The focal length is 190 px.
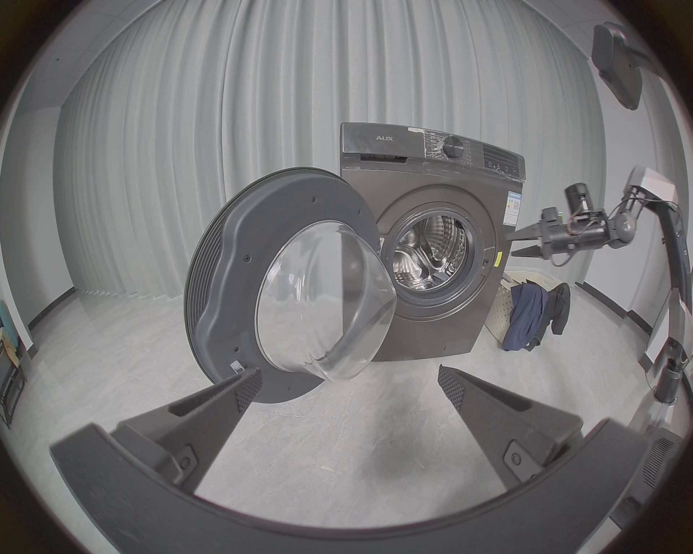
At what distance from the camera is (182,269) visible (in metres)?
1.08

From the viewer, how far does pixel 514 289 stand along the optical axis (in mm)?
672

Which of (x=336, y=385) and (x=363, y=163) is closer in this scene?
(x=363, y=163)

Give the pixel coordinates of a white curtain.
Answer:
(216, 107)

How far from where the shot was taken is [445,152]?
0.40 meters

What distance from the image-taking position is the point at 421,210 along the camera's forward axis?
1.593ft

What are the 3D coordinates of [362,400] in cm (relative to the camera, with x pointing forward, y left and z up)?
(59.9, -5.8, -44.6)

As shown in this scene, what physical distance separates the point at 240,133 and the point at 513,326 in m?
1.67

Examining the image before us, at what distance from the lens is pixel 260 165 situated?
0.84 metres

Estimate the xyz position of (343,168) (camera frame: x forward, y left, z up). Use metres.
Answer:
(0.437, 0.006, 0.276)

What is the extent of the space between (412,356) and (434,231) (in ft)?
1.66

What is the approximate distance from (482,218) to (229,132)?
1.21 m

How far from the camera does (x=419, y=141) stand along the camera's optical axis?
1.305 ft

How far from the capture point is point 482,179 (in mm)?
429

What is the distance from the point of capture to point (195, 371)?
0.65 meters

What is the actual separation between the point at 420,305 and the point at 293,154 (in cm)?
90.2

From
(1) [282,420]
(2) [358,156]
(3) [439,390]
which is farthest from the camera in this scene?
(3) [439,390]

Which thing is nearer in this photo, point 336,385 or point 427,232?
point 427,232
